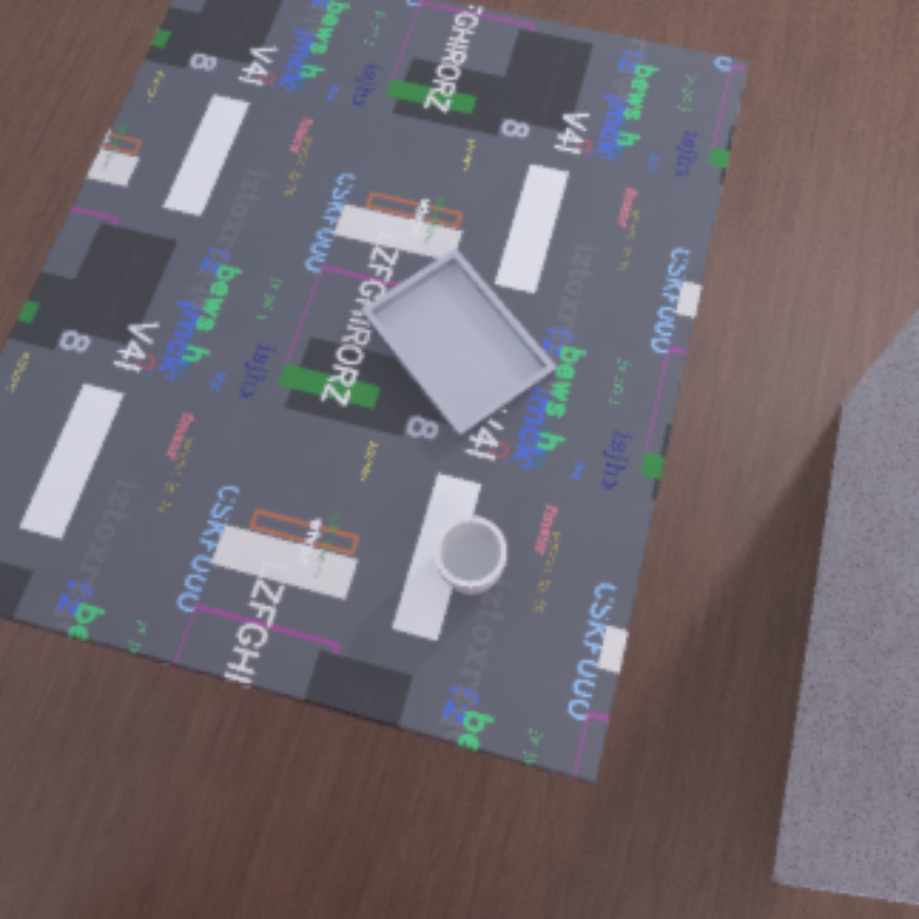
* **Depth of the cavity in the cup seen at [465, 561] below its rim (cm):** 3.9
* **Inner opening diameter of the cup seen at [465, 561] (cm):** 5.4
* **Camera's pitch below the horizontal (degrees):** 70
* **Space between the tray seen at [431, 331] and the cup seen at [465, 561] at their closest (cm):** 9.1
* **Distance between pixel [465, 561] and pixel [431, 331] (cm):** 24.1
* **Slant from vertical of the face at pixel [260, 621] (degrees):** 90
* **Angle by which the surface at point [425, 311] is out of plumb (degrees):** 90
